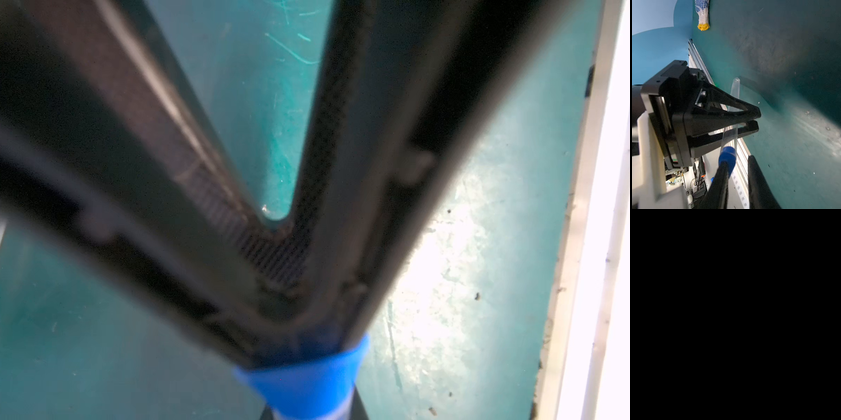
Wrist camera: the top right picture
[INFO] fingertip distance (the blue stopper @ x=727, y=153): 1.1 cm
